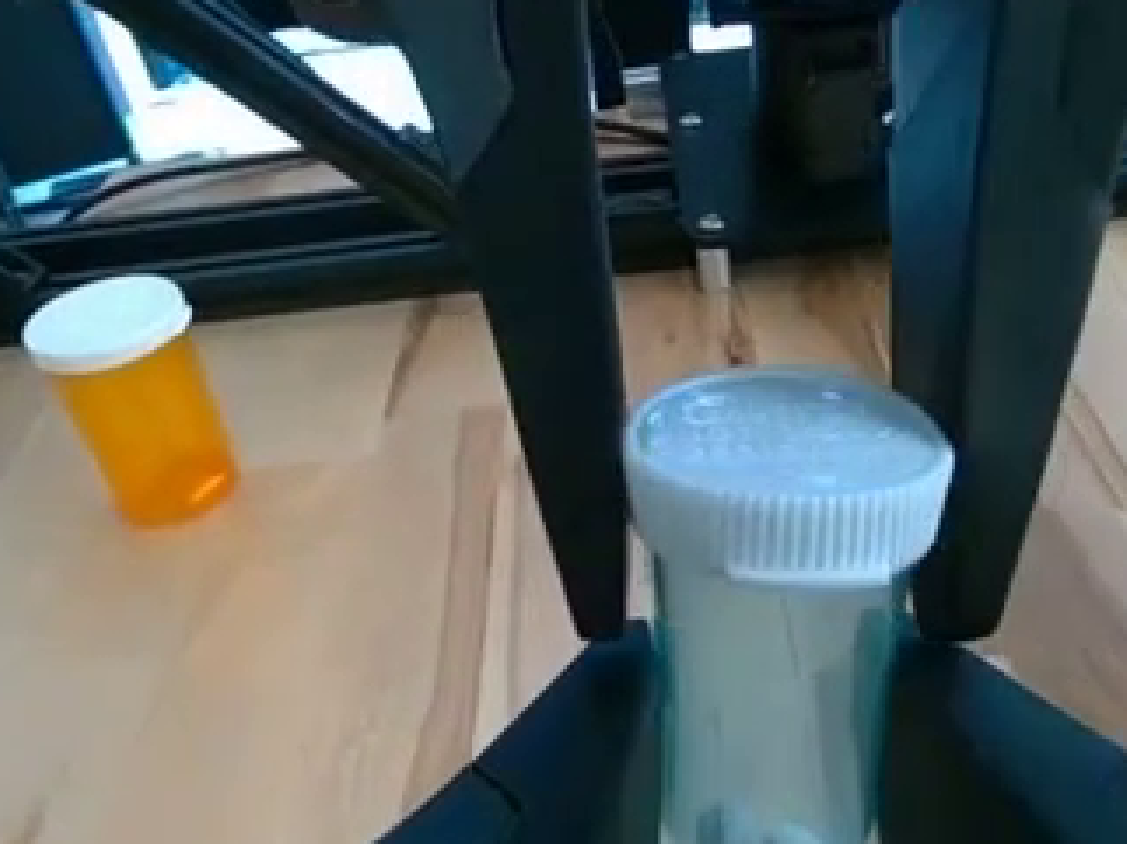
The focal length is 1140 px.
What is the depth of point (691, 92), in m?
0.526
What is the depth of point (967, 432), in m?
0.097
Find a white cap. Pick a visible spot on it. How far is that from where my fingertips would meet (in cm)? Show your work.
Where the fingertips would meet: pixel (771, 664), depth: about 10.9 cm
White cap: pixel (785, 457), depth: about 9.1 cm
Forward = object depth - fingertip depth = 9.1 - 10.9 = -1.8 cm
Right of the fingertips: about -0.1 cm
Down from the fingertips: about -2.0 cm
Distance = sqrt(forward^2 + right^2 + down^2) = sqrt((-1.8)^2 + (-0.1)^2 + (-2.0)^2) = 2.7 cm
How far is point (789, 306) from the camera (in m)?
0.417
